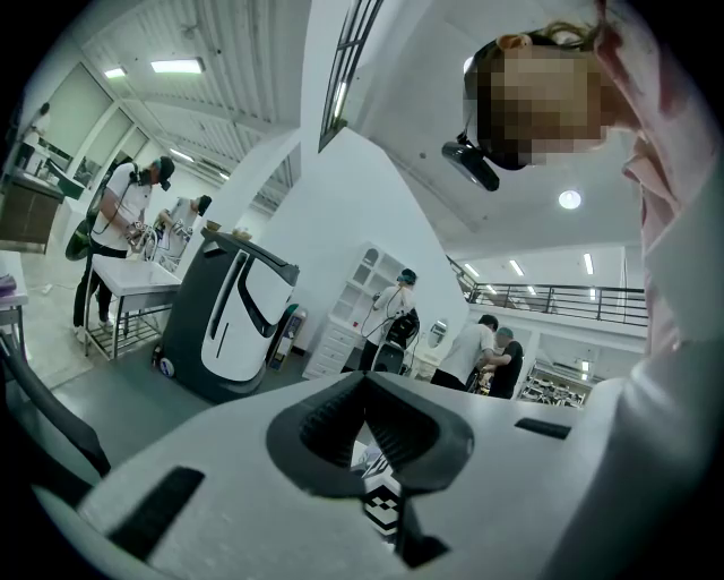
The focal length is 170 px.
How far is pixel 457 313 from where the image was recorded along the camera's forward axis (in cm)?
321.2

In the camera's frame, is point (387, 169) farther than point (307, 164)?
Yes

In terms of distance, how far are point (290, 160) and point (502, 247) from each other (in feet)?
22.65

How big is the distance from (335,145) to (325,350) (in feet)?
10.13

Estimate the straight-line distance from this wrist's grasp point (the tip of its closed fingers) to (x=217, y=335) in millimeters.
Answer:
1098

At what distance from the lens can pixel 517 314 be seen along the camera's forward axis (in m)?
3.57

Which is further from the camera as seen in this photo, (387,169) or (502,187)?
(502,187)

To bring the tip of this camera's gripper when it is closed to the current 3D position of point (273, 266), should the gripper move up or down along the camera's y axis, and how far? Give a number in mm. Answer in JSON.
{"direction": "up", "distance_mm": 179}

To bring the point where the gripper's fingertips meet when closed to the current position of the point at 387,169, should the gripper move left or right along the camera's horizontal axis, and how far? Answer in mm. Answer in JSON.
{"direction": "right", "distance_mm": 449}

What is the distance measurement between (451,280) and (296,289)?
2.79m

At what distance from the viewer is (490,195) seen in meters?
4.08

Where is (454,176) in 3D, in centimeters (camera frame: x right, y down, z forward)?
(284.6, -341.6, 428.3)

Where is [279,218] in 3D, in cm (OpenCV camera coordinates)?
(-111.5, -96.2, 212.5)

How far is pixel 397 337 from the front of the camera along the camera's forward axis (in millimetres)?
1657

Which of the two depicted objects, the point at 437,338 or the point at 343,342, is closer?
the point at 343,342

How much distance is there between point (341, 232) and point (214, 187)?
4.46 meters

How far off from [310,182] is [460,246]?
6.70 meters

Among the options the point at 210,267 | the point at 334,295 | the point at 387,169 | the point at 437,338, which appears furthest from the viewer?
the point at 437,338

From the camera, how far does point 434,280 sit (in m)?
2.93

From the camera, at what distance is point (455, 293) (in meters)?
3.15

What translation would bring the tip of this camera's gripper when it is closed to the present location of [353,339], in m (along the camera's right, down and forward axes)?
(-0.093, 0.531, 1.773)

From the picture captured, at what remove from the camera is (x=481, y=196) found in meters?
4.34

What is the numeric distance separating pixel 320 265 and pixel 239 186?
1.35m

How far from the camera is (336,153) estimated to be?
2.33m

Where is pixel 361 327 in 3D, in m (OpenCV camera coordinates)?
(0.006, 0.541, 2.258)

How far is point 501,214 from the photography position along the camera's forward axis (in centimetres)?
437.0

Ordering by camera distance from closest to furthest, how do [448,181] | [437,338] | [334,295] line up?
[334,295], [437,338], [448,181]
